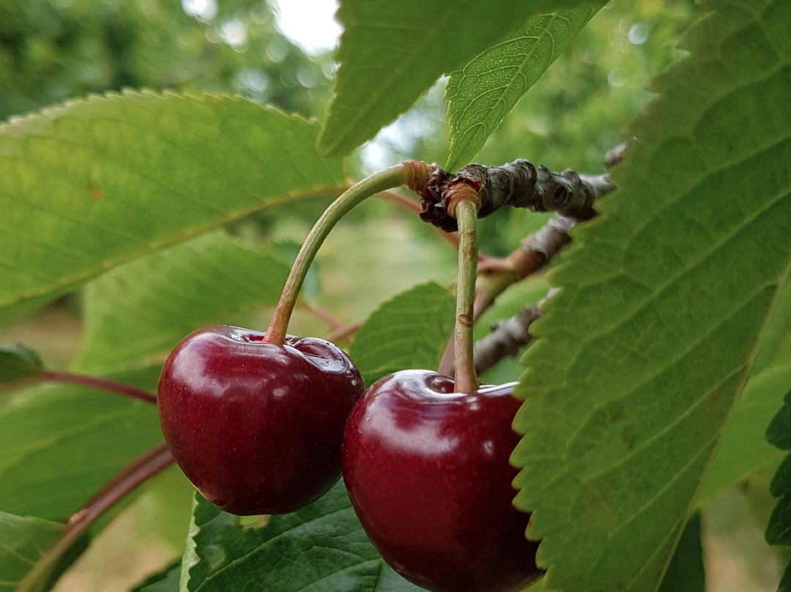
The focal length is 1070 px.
Which is closest to the camera between the dark red cherry near x=257, y=416 and the cherry tree branch near x=511, y=190?
That would be the dark red cherry.
Tell me which of pixel x=209, y=191 and the long green stem near x=466, y=297 sits nearer to the lens.
The nearer one is the long green stem near x=466, y=297.
Please report the distance between the lens and pixel x=650, y=500. Use millimeters.
Approximately 118 millimeters.
Of pixel x=274, y=174 and pixel x=773, y=96, is the latter farther from the camera? True or false?
false
So how far is the long green stem near x=466, y=297 from the dark red cherry near x=257, y=416 (millimeters)?
About 29 millimeters.
